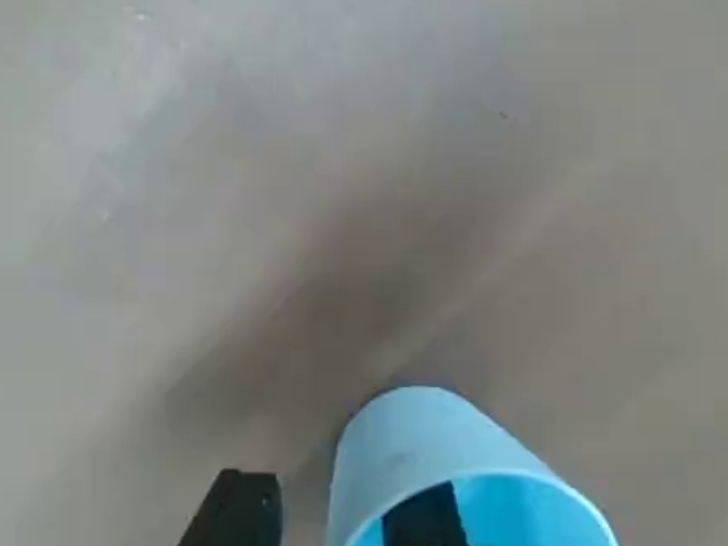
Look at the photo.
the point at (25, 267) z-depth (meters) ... 0.200
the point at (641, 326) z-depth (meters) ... 0.232
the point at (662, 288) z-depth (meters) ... 0.230
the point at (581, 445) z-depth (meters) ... 0.239
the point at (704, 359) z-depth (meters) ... 0.239
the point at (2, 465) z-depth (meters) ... 0.211
